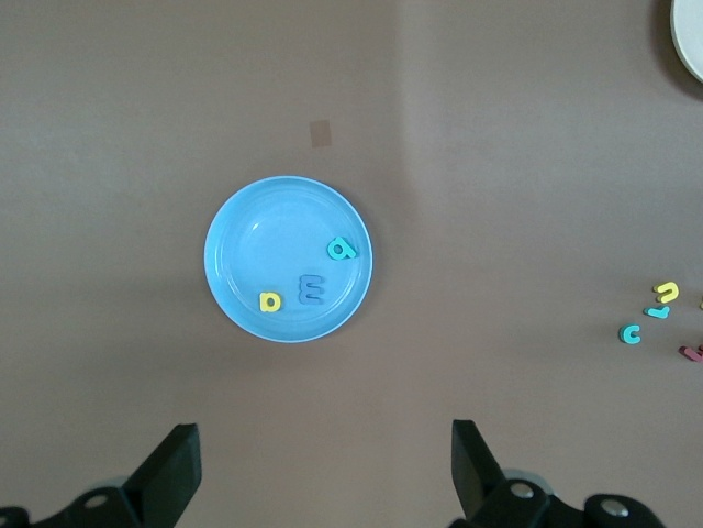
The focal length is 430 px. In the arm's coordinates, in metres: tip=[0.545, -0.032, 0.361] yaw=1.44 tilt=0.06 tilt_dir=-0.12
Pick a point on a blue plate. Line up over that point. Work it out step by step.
Blue plate: pixel (289, 255)
Where the gripper would land: (346, 275)
Error right in the image ≈ -0.069 m
Error up in the image ≈ 0.025 m
Image right, in the arm's axes = (cos(yaw), sin(yaw)) = (cos(1.44), sin(1.44)) = (0.130, 0.991)
Image up, in the arm's axes = (-sin(yaw), cos(yaw)) = (-0.991, 0.130)
Move = error right × image right + error up × image up = -0.069 × (0.130, 0.991) + 0.025 × (-0.991, 0.130) = (-0.034, -0.065) m
New position = tip + move = (0.545, -0.032) + (-0.034, -0.065) = (0.511, -0.097) m
Distance to move = √((-0.034)² + (-0.065)²) = 0.073 m
Already lined up (within 0.02 m)? 0.073 ≥ 0.02, so no
